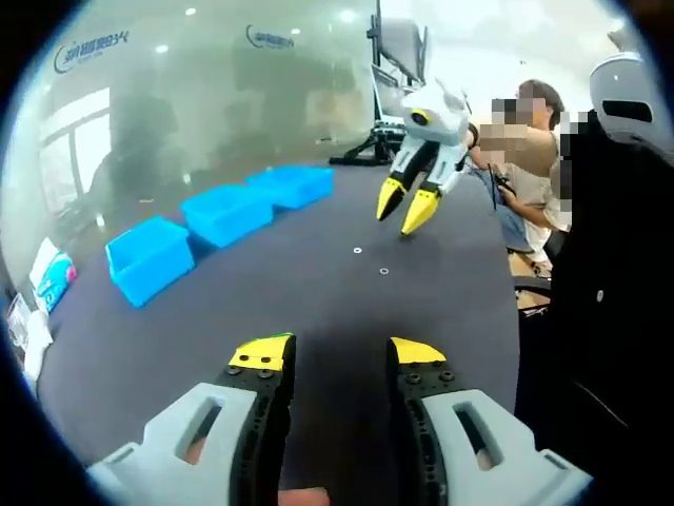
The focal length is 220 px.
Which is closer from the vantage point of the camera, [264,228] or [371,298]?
[371,298]

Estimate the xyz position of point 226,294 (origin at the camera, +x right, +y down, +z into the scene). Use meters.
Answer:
(-0.122, 0.051, 0.206)

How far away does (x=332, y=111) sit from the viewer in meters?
0.896

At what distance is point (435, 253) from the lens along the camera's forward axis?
0.852ft

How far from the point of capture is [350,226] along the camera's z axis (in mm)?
331

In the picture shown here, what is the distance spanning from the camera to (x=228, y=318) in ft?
0.581

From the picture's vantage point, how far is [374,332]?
0.166m

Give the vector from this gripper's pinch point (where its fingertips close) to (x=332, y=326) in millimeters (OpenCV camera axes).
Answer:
(-7, 15, 49)

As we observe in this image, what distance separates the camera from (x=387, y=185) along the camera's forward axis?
281 mm

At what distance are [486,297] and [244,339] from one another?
226 millimetres

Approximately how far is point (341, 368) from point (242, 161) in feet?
2.210

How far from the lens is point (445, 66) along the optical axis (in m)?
1.230

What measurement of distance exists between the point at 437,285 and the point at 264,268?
19.0 centimetres

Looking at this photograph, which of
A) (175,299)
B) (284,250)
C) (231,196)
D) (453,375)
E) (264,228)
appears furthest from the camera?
(231,196)

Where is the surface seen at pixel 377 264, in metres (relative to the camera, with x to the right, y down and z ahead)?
(0.037, 0.021, 0.246)

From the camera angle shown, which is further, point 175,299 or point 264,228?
point 264,228

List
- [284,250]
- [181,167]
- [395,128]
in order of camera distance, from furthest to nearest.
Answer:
[395,128] > [181,167] > [284,250]

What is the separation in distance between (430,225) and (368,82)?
3.910ft

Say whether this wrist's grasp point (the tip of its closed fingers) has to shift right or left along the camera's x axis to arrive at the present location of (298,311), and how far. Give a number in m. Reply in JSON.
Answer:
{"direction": "left", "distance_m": 0.038}

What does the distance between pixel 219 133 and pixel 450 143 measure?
1.970 feet

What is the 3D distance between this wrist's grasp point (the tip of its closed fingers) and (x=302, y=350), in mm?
49

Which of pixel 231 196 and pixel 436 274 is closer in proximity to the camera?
pixel 436 274

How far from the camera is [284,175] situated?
515 millimetres

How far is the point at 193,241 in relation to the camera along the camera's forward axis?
1.012 feet

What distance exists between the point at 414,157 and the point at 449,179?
0.196 ft

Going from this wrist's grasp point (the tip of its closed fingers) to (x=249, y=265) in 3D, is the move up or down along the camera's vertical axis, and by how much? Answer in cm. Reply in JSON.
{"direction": "up", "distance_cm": 2.6}

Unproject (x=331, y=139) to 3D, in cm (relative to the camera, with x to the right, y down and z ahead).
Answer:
(-6.0, -48.6, 95.3)
